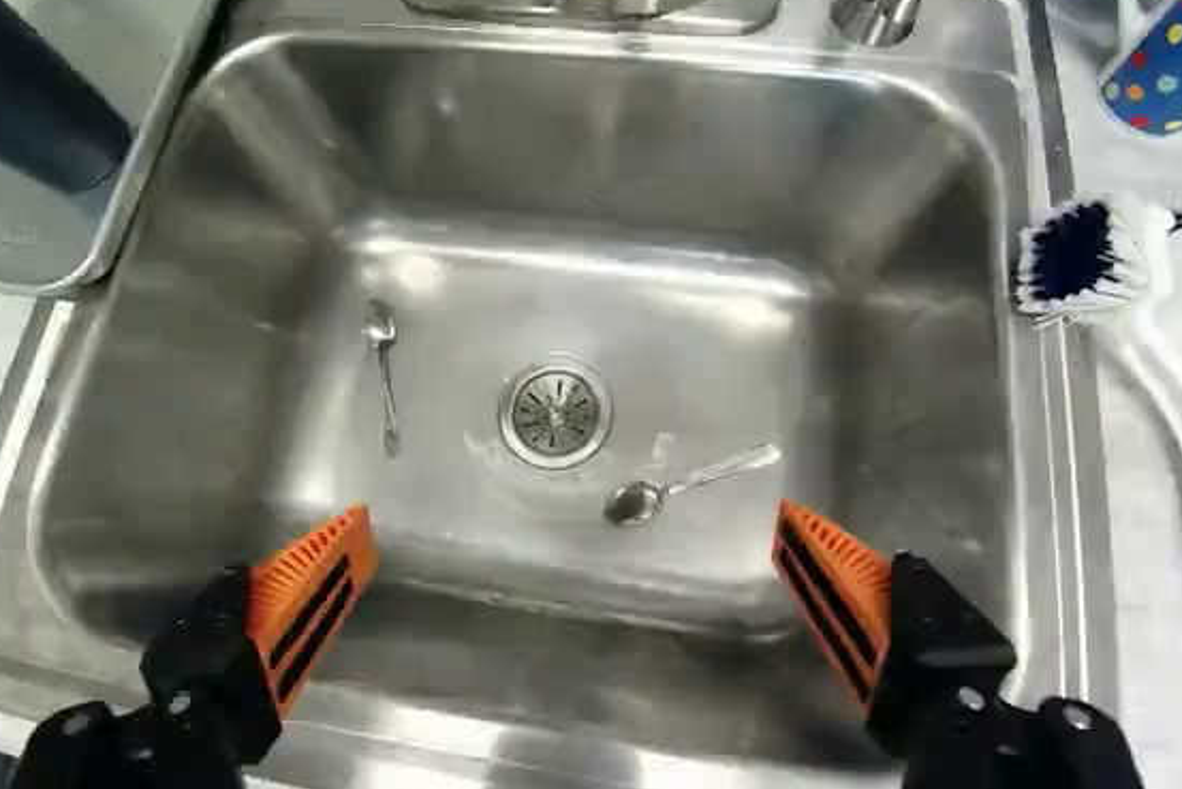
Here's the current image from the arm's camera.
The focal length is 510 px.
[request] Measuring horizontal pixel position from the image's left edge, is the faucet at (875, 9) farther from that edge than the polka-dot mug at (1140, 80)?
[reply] No
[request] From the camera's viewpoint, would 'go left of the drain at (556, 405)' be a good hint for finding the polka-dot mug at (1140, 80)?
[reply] No
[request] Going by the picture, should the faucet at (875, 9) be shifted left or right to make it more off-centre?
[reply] Right
